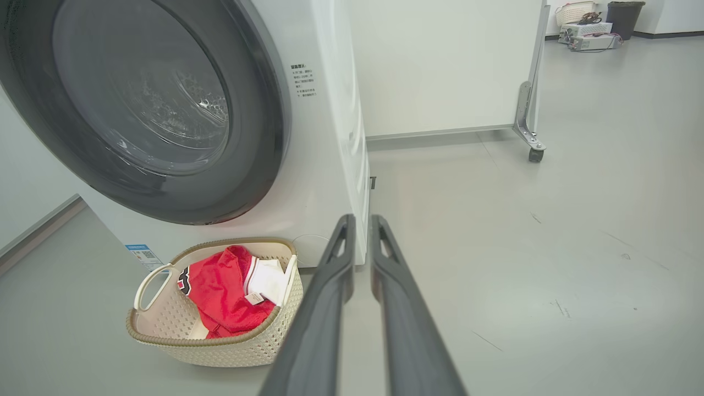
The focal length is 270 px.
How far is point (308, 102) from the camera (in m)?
0.40
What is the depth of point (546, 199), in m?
0.73
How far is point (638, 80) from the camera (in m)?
1.40
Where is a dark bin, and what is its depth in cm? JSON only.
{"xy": [624, 18], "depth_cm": 220.7}
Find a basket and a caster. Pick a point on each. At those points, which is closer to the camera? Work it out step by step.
Basket: pixel (165, 325), depth ≈ 49.9 cm
Caster: pixel (536, 153), depth ≈ 86.6 cm
Compare the depths: 49.9 < 86.6
Closer: basket
